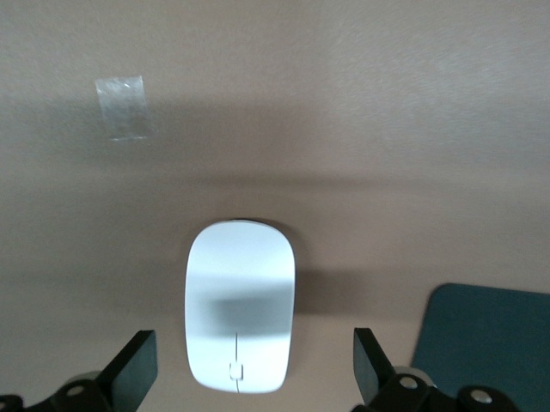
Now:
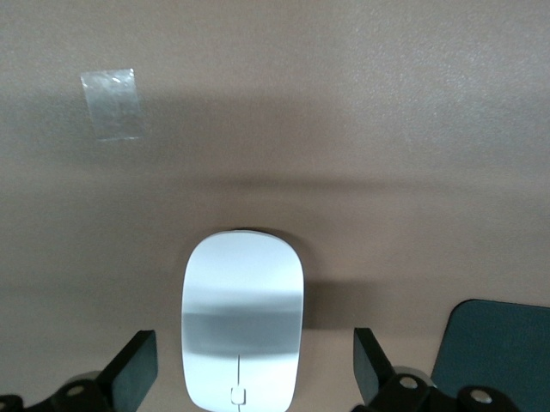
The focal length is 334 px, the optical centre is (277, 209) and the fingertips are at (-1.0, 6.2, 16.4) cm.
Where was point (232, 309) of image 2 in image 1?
[230, 294]
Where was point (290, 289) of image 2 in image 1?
[282, 276]
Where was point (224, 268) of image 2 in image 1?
[223, 255]
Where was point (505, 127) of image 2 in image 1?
[474, 127]
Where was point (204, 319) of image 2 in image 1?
[206, 303]
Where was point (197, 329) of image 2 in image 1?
[198, 312]
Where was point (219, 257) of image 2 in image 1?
[219, 245]
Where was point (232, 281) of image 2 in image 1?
[230, 267]
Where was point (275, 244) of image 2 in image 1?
[269, 233]
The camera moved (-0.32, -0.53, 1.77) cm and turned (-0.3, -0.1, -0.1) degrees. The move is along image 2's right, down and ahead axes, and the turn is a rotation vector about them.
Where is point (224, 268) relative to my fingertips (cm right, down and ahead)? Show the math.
In image 1: (223, 255)
Lens distortion: small
With the camera's turn undone = (223, 255) rotated by (0.3, 0.1, 0.1) degrees = (224, 253)
Parallax in y = 253 − 268 = -15 px
Pixels from centre = 253 − 209 = 44 px
Depth = (focal length × move down − pixels from centre × move ahead) / parallax = (334 × (-0.53) − 44 × 1.77) / (-15) = (-177.02 − 77.88) / (-15) = -254.9 / (-15) = 17.0 cm
Right of the camera = (x − centre x) × depth / focal length = (224 − 277) × 17.0 / 334 = -2.7 cm
Down from the camera = (y − centre y) × depth / focal length = (268 − 209) × 17.0 / 334 = 3.0 cm
From the fingertips = (right, down, depth) − fingertips = (-2.7, 3.0, 17.0) − (-1.0, 6.2, 16.4) = (-1.7, -3.2, 0.6) cm
If I closed now, would that point be between the fingertips? no
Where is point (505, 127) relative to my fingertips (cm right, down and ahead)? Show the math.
In image 1: (474, 127)
Lens distortion: small
With the camera's turn undone = (474, 127) rotated by (0.3, 0.1, 0.1) degrees = (475, 125)
Parallax in x = 475 − 505 = -30 px
Pixels from centre = 475 − 277 = 198 px
Depth = (focal length × move right − pixels from centre × move ahead) / parallax = (334 × (-0.32) − 198 × 1.77) / (-30) = (-106.88 − 350.46) / (-30) = -457.34 / (-30) = 15.2 cm
Right of the camera = (x − centre x) × depth / focal length = (505 − 277) × 15.2 / 334 = 10.4 cm
Down from the camera = (y − centre y) × depth / focal length = (127 − 209) × 15.2 / 334 = -3.7 cm
From the fingertips = (right, down, depth) − fingertips = (10.4, -3.7, 15.2) − (-1.0, 6.2, 16.4) = (11.4, -9.9, -1.2) cm
If I closed now, would that point be between the fingertips? no
